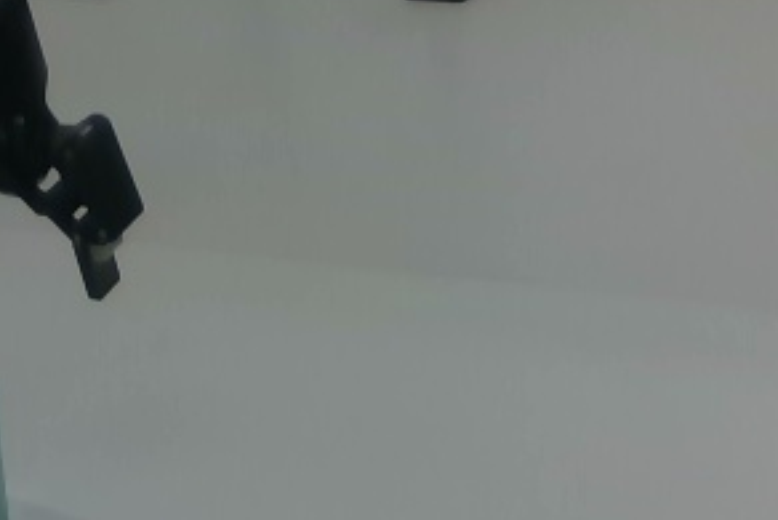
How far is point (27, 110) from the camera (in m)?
0.771
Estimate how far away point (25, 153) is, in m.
0.786
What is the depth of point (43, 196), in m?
0.792
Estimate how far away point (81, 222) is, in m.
0.798
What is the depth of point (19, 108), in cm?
76.7
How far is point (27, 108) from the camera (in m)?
0.771
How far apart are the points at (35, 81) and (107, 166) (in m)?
0.053
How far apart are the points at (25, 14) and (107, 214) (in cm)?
10.2
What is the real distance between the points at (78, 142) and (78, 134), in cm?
0.5
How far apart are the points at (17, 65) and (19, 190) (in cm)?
6.7
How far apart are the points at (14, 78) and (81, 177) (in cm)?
5.6
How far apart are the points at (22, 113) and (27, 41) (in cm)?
3.4
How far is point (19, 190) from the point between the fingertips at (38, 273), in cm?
7.5
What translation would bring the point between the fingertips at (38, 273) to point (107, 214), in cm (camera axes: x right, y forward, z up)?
4.2, -8.1, 2.4
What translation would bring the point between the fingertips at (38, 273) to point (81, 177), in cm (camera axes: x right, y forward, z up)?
2.9, -8.8, 4.2
